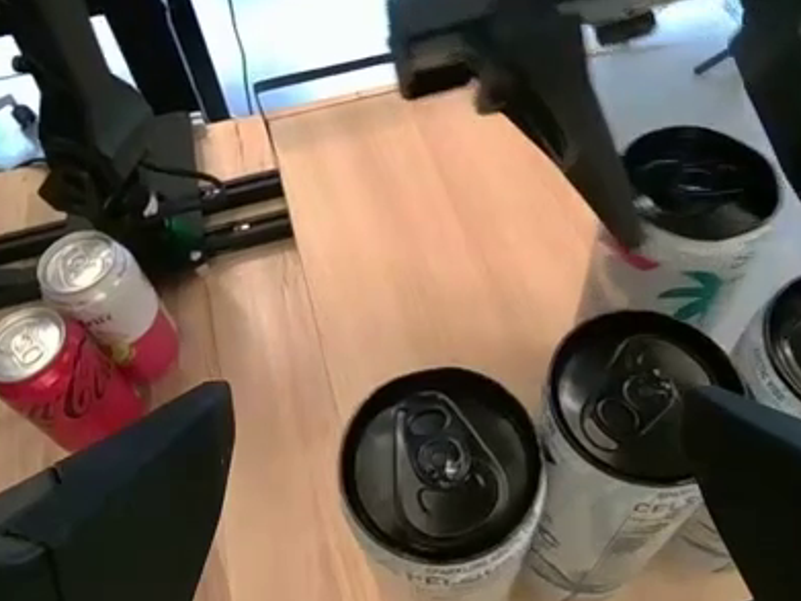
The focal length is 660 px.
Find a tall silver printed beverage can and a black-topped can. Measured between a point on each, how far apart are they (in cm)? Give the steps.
Tall silver printed beverage can: pixel (634, 357), depth ≈ 19.0 cm
Black-topped can: pixel (443, 483), depth ≈ 17.2 cm
Difference across the image ≈ 6.3 cm
Depth difference = 19.0 - 17.2 = 1.8 cm
Straight-line distance = √(difference across the image² + depth difference²) = √(6.3² + 1.8²) = 6.6 cm
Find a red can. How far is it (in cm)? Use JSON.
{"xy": [56, 378], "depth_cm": 42.0}
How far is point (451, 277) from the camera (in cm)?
40.1
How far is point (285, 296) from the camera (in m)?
0.59
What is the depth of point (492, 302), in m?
0.39
